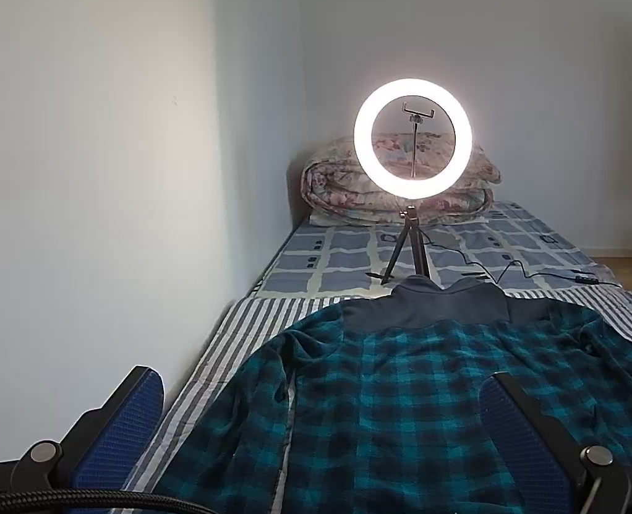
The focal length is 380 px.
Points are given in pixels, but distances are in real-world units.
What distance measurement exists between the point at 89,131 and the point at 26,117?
4.30 inches

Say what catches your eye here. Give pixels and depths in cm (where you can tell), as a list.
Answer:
- ring light [414,136]
- plaid fleece jacket [415,443]: 43.5 cm
- bed sheet [495,244]: 116.1 cm

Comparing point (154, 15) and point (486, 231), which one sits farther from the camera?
point (486, 231)

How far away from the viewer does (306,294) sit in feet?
2.99

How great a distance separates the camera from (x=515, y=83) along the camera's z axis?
5.219ft

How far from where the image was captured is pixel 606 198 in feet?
5.45

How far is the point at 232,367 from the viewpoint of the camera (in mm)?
633

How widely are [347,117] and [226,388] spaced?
5.103ft

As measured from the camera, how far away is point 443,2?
4.963 feet

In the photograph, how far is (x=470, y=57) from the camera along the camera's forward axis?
159.4 centimetres

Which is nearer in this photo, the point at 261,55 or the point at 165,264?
the point at 165,264

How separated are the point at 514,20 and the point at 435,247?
1376 millimetres

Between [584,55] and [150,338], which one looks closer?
[150,338]

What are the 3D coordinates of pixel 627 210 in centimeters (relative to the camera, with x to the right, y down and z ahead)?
(180.3, -27.7, 164.3)

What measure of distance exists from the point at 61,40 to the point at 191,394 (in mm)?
538

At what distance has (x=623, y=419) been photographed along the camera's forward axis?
1.253 ft

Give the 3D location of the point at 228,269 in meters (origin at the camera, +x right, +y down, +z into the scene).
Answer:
(-0.201, 0.028, 0.859)

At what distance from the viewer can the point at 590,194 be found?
1.68 metres
